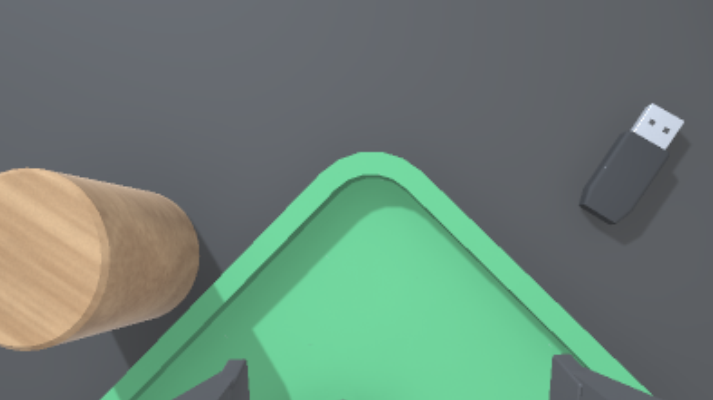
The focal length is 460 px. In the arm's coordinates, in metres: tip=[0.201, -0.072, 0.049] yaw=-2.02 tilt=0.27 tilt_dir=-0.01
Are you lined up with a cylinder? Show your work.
Cylinder: pixel (66, 257)
Going straight down, the gripper lands at: (402, 347)
Gap right in the picture ≈ -0.091 m
Gap up in the picture ≈ 0.034 m
Picture right, in the arm's axes = (cos(yaw), sin(yaw)) = (cos(-2.02), sin(-2.02)) = (-0.434, -0.901)
Picture up, in the arm's axes = (-sin(yaw), cos(yaw)) = (0.901, -0.434)
Move = gap right * picture right + gap up * picture up = -0.091 * (-0.434, -0.901) + 0.034 * (0.901, -0.434) = (0.070, 0.067) m
Target = tip + move = (0.201, -0.072) + (0.070, 0.067) = (0.271, -0.005) m
Distance to move = sqrt(0.070^2 + 0.067^2) = 0.097 m
Lined up (within 0.02 m)? 0.097 >= 0.02, so no
